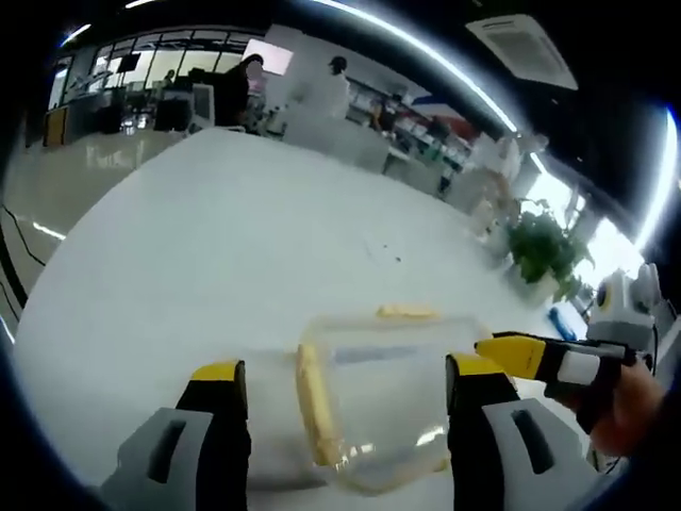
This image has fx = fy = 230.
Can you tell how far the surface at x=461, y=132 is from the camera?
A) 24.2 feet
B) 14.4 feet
B) 14.4 feet
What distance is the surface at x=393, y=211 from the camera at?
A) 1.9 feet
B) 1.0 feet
A) 1.9 feet
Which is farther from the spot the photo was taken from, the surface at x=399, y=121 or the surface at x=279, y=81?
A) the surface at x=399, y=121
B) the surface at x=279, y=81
A) the surface at x=399, y=121
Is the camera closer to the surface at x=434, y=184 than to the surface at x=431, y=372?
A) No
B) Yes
A) No
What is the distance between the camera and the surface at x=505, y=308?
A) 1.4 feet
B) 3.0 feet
A) 1.4 feet
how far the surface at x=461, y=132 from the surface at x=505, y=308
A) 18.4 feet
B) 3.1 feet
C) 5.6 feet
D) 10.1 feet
A) 18.4 feet
